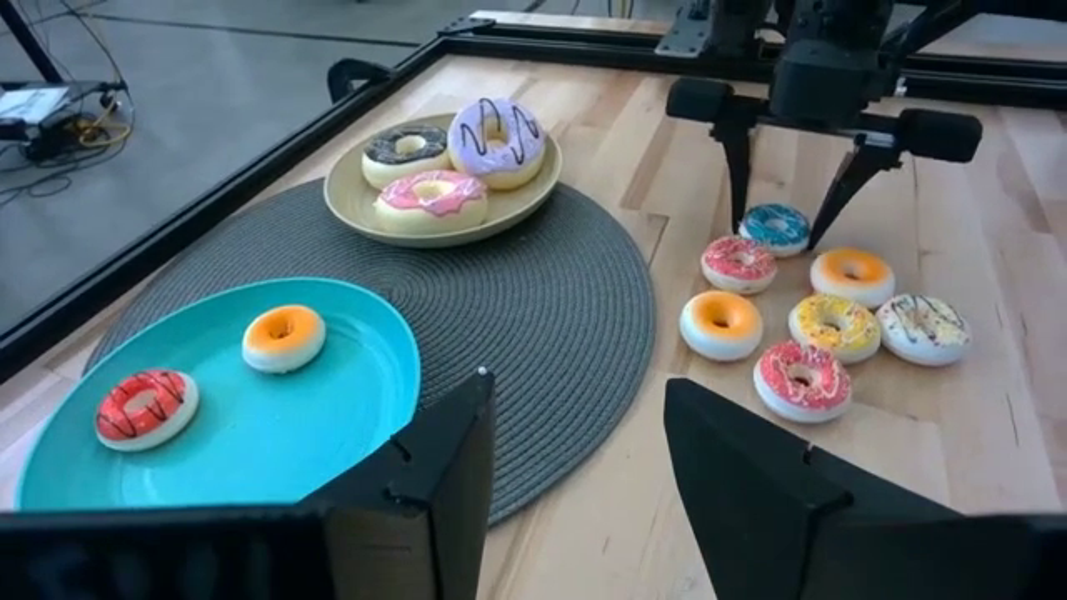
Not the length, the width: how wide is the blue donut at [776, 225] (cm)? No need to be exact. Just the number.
5
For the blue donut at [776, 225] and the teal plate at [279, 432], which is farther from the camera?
blue donut
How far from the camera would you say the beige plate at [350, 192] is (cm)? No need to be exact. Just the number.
45
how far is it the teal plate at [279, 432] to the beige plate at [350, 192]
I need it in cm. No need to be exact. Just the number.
23
